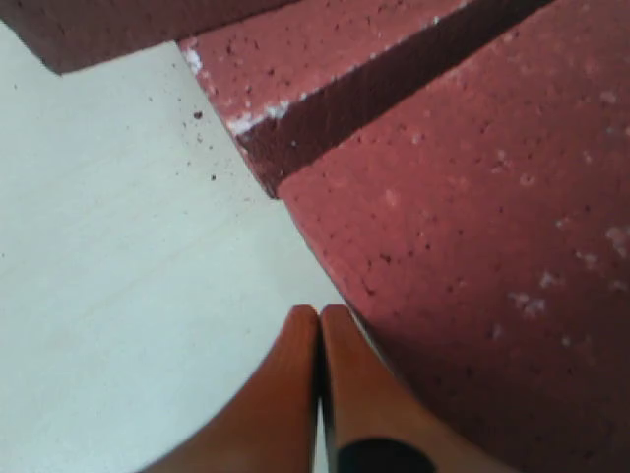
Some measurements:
| point x=97, y=50 → the desk at x=119, y=246 length | 72 mm |
| depth of the desk at x=119, y=246 | 176 mm |
| camera proximity point x=117, y=152 vs point x=345, y=200 | Point x=345, y=200 |
| point x=252, y=339 distance from lens | 159 mm |
| true distance point x=532, y=129 to point x=117, y=152 | 150 mm |
| camera-to-point x=532, y=129 distance | 111 mm |
